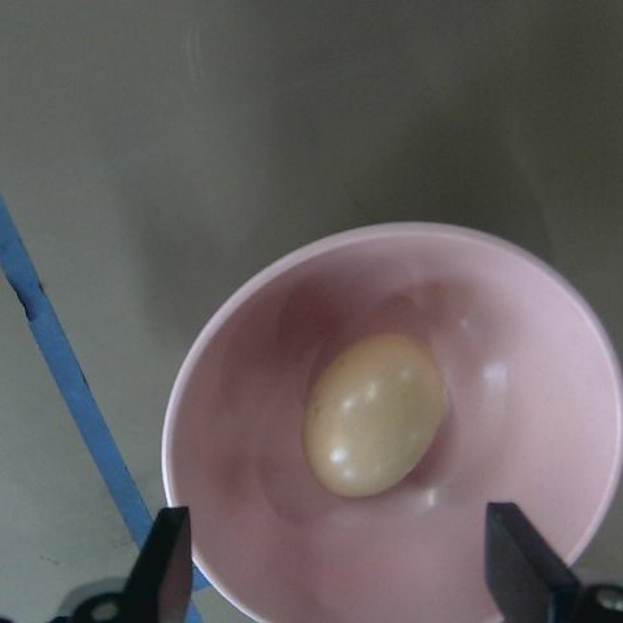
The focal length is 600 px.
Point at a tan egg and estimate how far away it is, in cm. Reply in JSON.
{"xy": [378, 401], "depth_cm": 19.7}
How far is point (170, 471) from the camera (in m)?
0.167
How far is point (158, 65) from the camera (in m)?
0.192
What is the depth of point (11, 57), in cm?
18.8
